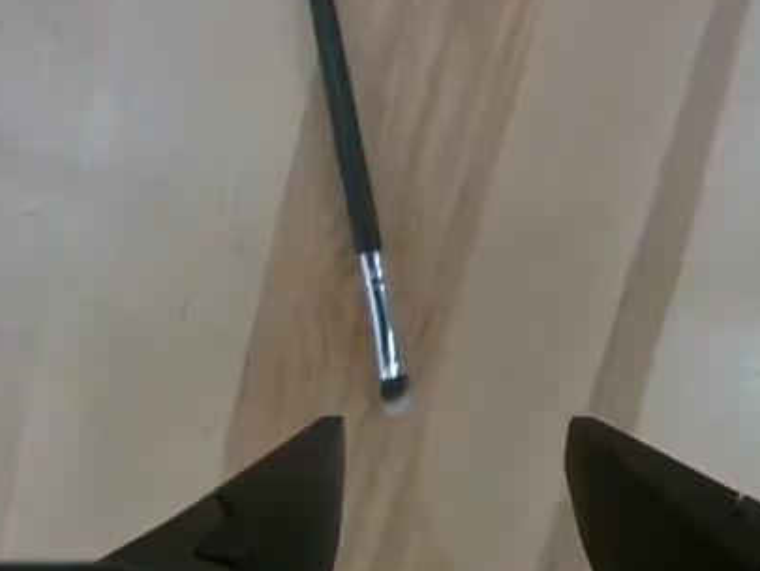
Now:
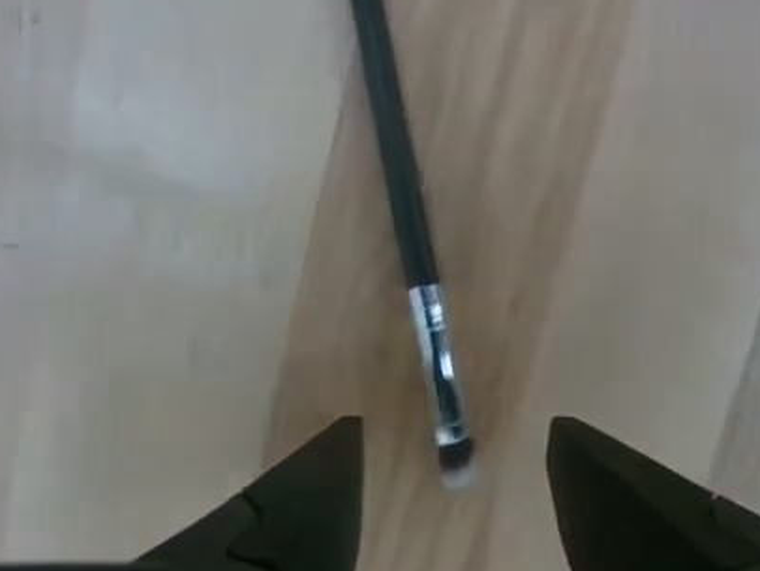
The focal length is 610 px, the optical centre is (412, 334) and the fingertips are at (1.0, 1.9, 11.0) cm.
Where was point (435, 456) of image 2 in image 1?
[377, 389]
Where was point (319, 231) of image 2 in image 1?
[287, 210]
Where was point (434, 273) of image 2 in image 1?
[378, 242]
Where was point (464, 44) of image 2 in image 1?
[402, 65]
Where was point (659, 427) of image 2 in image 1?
[553, 368]
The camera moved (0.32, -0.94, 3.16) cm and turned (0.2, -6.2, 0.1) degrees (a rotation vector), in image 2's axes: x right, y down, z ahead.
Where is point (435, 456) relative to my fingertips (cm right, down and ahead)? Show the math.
Match in image 1: (377, 389)
Lens distortion: small
Without the rotation = (377, 389) rotated by (-0.2, 6.2, -0.1) degrees = (443, 391)
Disparity in y = 391 - 456 = -65 px
Pixels from centre = 391 - 334 = 57 px
Depth = (focal length · move down - pixels from centre · move ahead) / disparity = (610 · (-0.94) - 57 · 3.16) / (-65) = (-573.4 - 180.12) / (-65) = -753.52 / (-65) = 11.6 cm
Right of the camera = (x - centre x) · depth / focal length = (435 - 412) · 11.6 / 610 = 0.4 cm
Down from the camera = (y - centre y) · depth / focal length = (456 - 334) · 11.6 / 610 = 2.3 cm
Offset = (right, down, depth) - fingertips = (0.4, 2.3, 11.6) - (1.0, 1.9, 11.0) = (-0.6, 0.4, 0.6) cm
Would the fingertips close on that exact spot? yes
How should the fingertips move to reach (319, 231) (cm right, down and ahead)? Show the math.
Match in image 1: (287, 210)
Lens distortion: small
Without the rotation = (287, 210) rotated by (-0.2, 6.2, -0.1) degrees = (354, 214)
Disparity in x = 354 - 319 = 35 px
Pixels from centre = 354 - 412 = -58 px
Depth = (focal length · move right - pixels from centre · move ahead) / disparity = (610 · 0.32 - (-58) · 3.16) / 35 = (195.2 - (-183.28)) / 35 = 378.48 / 35 = 10.8 cm
Right of the camera = (x - centre x) · depth / focal length = (319 - 412) · 10.8 / 610 = -1.6 cm
Down from the camera = (y - centre y) · depth / focal length = (231 - 334) · 10.8 / 610 = -1.8 cm
Offset = (right, down, depth) - fingertips = (-1.6, -1.8, 10.8) - (1.0, 1.9, 11.0) = (-2.6, -3.7, -0.2) cm
Would the fingertips close on that exact spot? no
